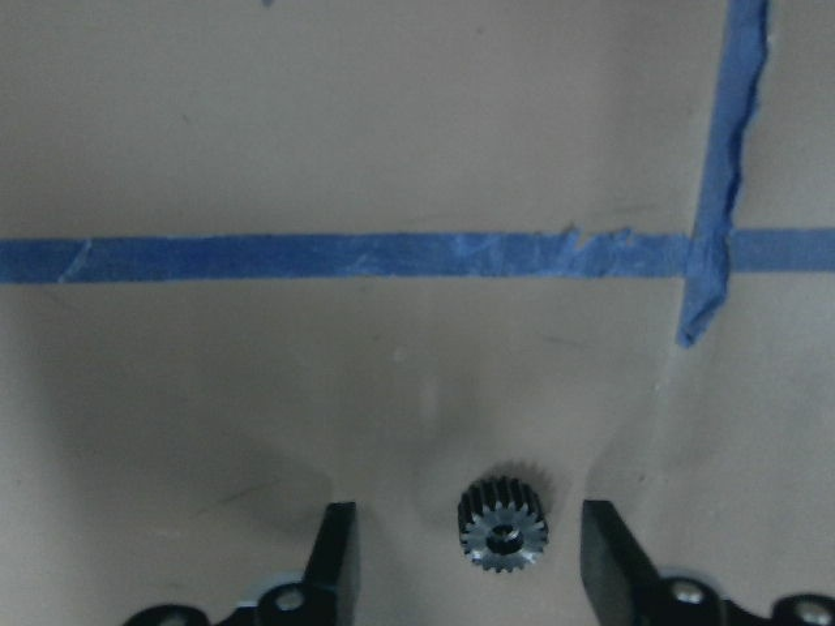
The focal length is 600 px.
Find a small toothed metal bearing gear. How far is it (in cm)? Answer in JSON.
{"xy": [502, 527], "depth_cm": 15.3}
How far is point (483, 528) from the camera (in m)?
0.15
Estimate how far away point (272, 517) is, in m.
0.16
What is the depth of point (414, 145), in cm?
12.5
